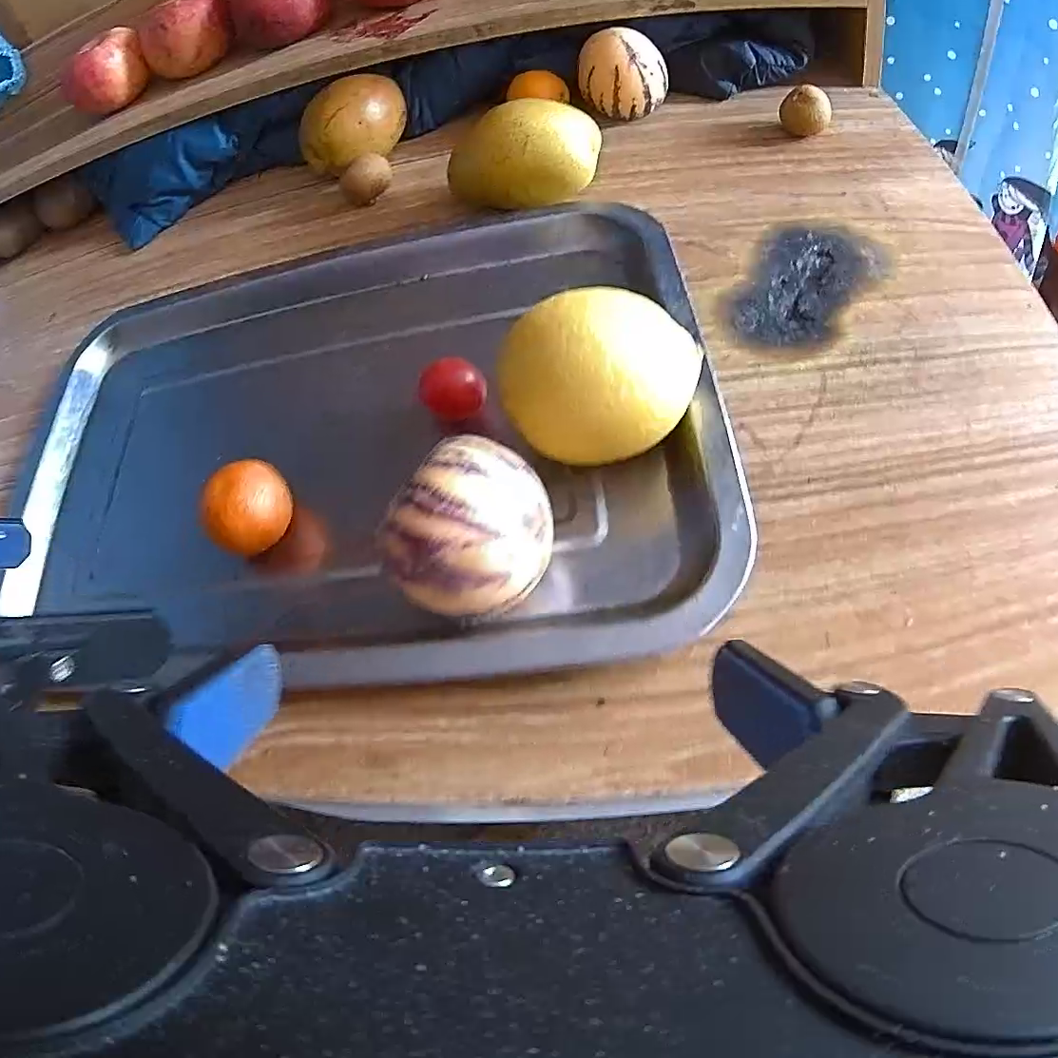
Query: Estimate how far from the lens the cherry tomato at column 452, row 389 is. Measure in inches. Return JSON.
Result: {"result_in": 9.9}
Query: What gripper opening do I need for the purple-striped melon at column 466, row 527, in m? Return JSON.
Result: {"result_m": 0.046}
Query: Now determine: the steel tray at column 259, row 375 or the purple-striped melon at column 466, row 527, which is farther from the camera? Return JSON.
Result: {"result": "steel tray"}
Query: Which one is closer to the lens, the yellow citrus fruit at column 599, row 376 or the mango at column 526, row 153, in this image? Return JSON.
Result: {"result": "yellow citrus fruit"}
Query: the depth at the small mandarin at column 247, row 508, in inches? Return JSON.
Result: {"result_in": 9.1}
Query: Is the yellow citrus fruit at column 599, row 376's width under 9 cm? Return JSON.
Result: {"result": true}
